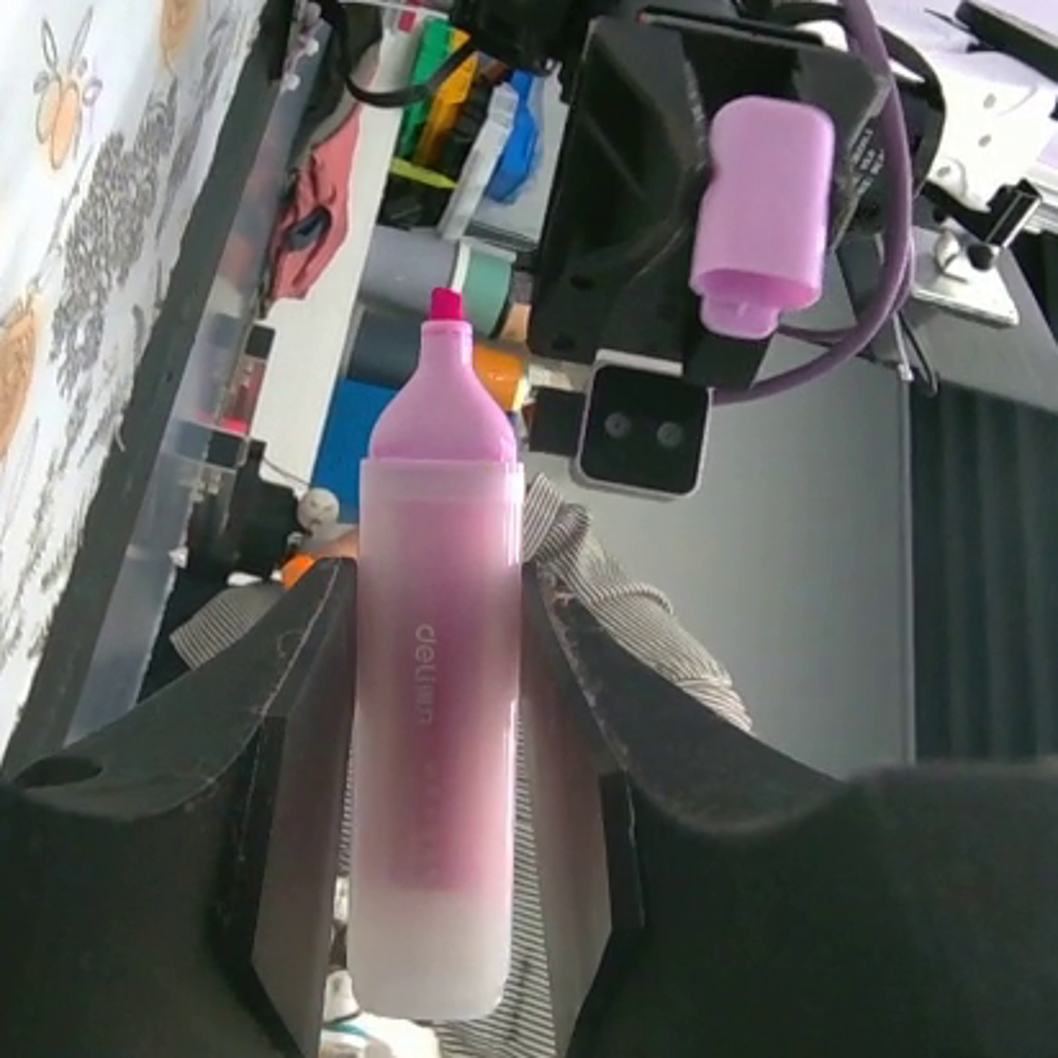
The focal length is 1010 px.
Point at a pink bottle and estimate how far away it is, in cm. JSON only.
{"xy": [442, 478], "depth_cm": 13.7}
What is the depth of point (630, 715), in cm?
8.7
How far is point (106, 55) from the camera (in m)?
0.163
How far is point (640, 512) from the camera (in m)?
2.903
